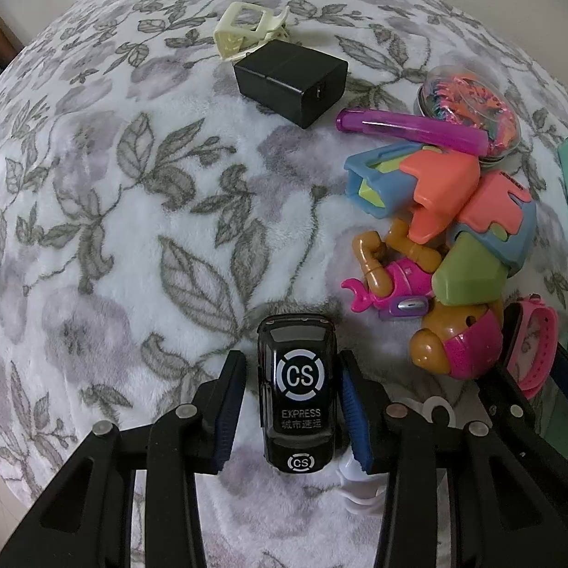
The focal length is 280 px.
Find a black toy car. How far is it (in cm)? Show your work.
Pixel: (297, 347)
Edges: (259, 393), (336, 393)
Size in pixels = 336 - 259 = 77 px
True size: about 2.9 cm
Depth = focal length * true size / size in pixels = 280 * 2.9 / 77 = 10.5 cm
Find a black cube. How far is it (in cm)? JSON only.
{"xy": [297, 81], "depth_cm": 11.2}
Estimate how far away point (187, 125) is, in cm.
14.0
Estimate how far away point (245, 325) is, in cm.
12.6
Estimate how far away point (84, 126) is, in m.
0.142
